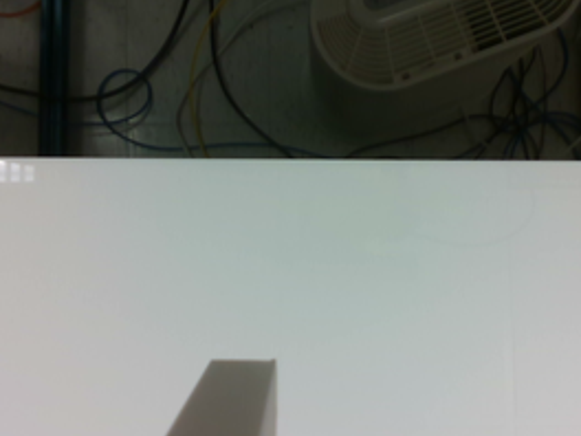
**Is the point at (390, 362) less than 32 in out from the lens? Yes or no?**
yes

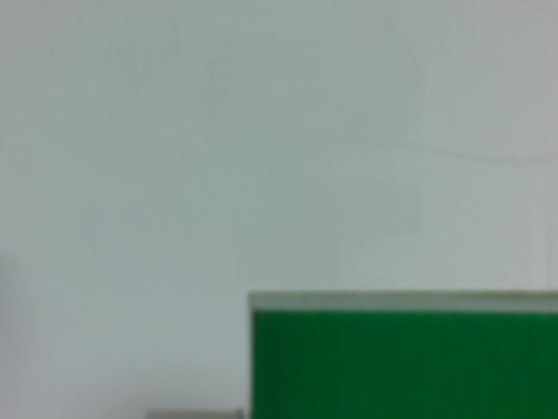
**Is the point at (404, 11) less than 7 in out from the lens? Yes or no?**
no

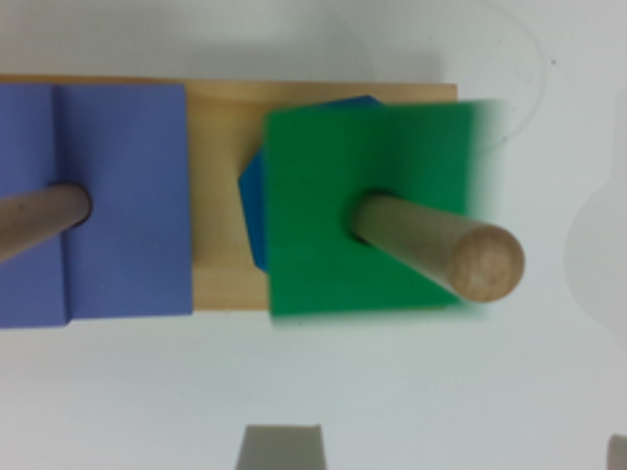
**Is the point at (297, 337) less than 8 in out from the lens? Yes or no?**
no

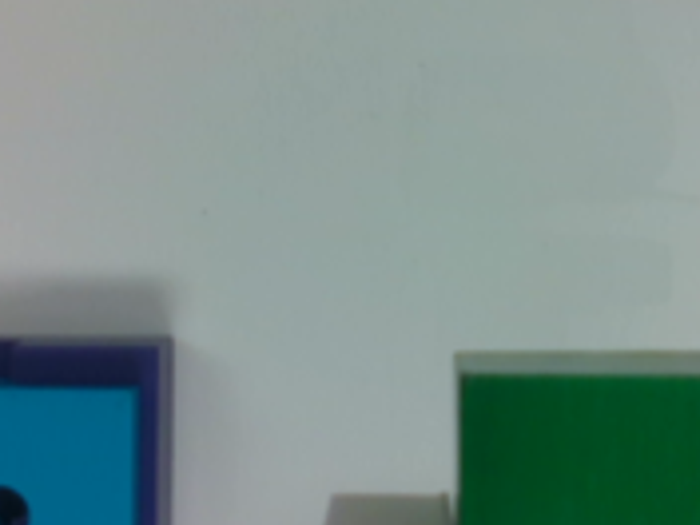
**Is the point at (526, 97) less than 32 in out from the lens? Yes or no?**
yes

